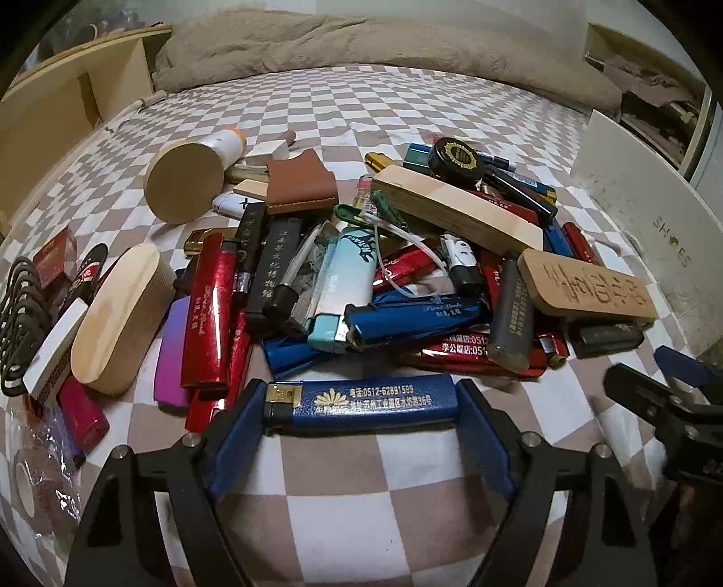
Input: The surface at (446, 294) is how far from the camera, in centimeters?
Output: 14 cm
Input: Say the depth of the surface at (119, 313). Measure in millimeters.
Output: 98 mm
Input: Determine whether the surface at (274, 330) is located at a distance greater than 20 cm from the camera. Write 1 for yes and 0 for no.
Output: 0
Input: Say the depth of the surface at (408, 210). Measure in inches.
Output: 7 in
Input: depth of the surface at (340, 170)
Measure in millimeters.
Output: 228 mm
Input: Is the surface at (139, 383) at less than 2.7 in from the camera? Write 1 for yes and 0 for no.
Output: 0
